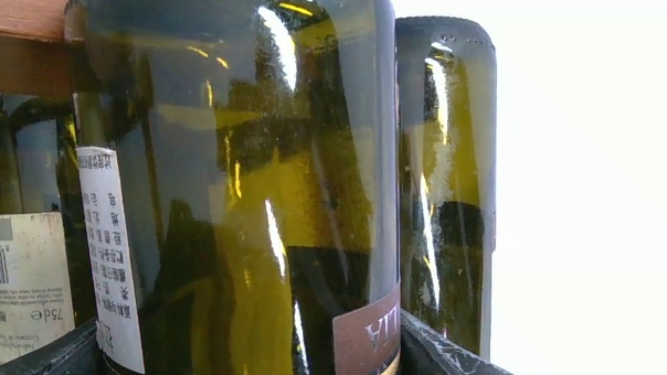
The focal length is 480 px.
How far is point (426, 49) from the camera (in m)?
0.16
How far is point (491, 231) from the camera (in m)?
0.19
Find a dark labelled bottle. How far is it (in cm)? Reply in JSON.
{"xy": [445, 46], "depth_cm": 16.3}
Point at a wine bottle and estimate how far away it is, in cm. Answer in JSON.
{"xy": [234, 63], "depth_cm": 8.2}
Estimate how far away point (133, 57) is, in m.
0.08
